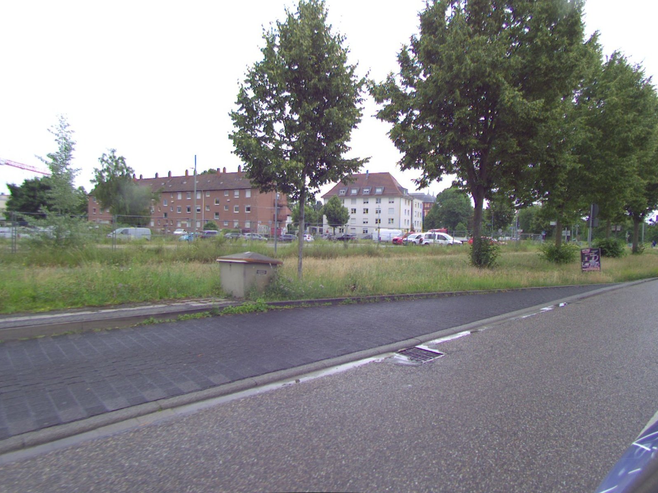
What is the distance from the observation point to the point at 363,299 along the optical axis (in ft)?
29.8

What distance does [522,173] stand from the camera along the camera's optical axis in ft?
65.4

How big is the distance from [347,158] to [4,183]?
78.9m

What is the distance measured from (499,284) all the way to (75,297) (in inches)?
433

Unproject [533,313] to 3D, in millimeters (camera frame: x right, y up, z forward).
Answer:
(4300, -1354, 8732)

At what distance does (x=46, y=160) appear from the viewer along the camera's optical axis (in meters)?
16.2

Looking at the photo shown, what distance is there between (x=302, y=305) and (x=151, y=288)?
322 centimetres

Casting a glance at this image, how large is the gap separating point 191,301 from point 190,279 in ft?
5.47

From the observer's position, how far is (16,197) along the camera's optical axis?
227 feet

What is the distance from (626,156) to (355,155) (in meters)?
16.3

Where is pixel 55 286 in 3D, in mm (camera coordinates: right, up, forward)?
(-5372, -747, 7866)

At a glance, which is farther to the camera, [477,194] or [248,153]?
[477,194]

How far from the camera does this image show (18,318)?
590cm

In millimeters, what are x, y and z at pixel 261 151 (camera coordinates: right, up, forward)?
(-1656, 2236, 9905)

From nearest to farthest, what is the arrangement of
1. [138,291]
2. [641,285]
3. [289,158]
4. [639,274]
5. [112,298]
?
1. [112,298]
2. [138,291]
3. [289,158]
4. [641,285]
5. [639,274]

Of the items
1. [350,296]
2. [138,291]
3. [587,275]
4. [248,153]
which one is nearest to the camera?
[138,291]

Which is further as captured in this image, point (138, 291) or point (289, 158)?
point (289, 158)

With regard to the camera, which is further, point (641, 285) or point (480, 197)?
point (480, 197)

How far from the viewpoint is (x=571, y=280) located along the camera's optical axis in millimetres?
14311

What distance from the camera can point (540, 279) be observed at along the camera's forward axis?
13912mm

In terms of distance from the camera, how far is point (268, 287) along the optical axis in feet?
28.3

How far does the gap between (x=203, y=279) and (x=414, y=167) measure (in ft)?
31.0

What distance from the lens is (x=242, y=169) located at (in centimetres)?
1024
